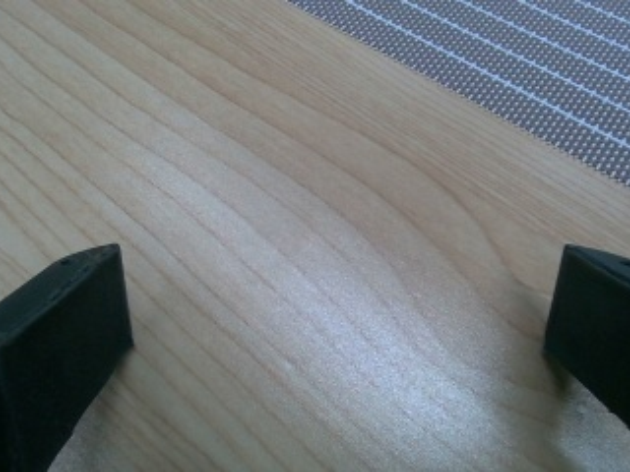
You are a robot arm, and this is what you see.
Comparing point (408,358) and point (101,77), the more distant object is point (101,77).
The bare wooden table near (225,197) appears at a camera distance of 11.1 centimeters.
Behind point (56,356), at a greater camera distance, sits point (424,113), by 6.4 centimeters.
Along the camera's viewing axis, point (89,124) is 12.1 centimeters out.
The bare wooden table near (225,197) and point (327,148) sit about 3.1 centimeters from each other.
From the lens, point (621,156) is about 12.1 centimeters away.
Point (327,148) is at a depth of 11.9 centimeters.
